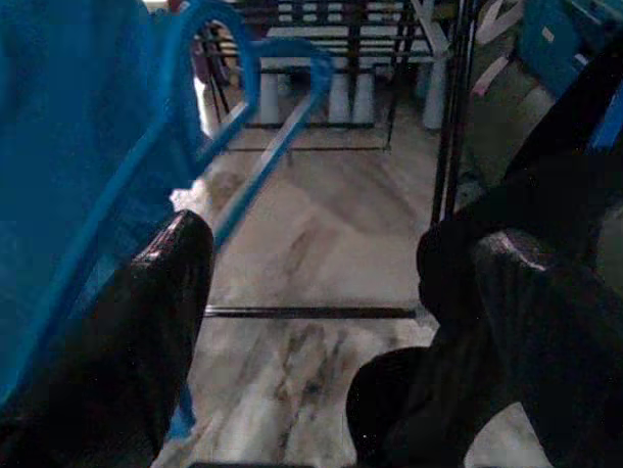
Q: How far is the spot at (582, 382) away from the spot at (319, 392)? Answer in cm. Round it. Don't use digits.
A: Eighty centimetres
Q: How far does the spot at (564, 42) lie from the point of view of this shot? Answer in cm. Round it. Don't use digits.
A: Sixty-nine centimetres
Q: How far does the spot at (169, 345) lie from the point of view of this shot? Answer in cm. Round it. Don't use digits.
A: Eight centimetres
